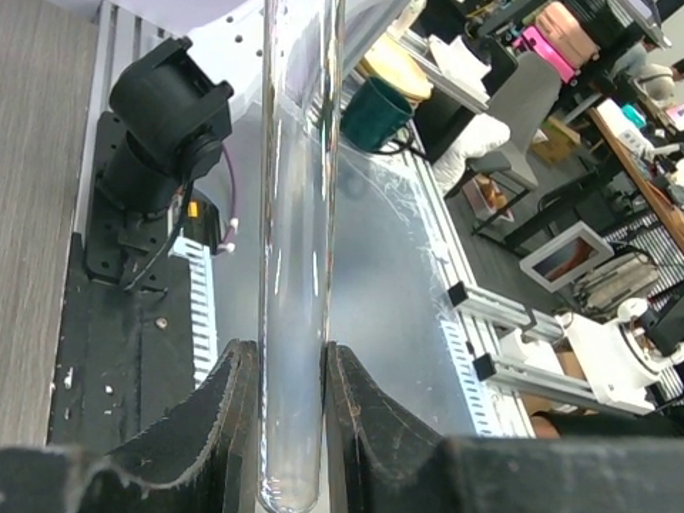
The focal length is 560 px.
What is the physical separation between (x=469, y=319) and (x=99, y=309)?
0.53 meters

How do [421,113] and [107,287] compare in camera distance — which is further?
[421,113]

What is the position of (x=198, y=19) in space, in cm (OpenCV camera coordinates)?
(-18.4, -30.4, 71.8)

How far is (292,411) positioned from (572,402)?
0.81 m

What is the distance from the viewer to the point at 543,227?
376.0 cm

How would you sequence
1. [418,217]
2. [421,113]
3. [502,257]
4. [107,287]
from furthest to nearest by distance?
[502,257], [421,113], [418,217], [107,287]

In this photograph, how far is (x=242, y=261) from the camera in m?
0.56

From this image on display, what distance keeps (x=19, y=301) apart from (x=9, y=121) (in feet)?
0.60

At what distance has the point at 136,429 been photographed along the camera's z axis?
15.02 inches

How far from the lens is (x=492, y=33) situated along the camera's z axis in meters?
1.38

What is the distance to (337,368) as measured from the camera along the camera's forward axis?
0.384 ft

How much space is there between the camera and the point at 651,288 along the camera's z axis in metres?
3.91

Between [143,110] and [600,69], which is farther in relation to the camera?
[600,69]

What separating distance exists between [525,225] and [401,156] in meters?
2.91

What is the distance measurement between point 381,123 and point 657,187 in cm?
246.2

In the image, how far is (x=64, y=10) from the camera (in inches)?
23.87

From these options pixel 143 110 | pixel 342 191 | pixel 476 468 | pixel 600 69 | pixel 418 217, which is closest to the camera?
pixel 476 468

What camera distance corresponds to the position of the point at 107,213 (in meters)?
0.47

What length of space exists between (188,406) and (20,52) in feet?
1.84

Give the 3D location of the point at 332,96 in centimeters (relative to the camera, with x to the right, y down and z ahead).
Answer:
(-0.2, -3.6, 12.9)

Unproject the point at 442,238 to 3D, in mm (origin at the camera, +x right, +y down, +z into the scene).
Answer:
(157, -27, 897)

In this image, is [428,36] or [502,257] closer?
[428,36]

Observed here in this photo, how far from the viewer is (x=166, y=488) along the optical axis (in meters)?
0.04
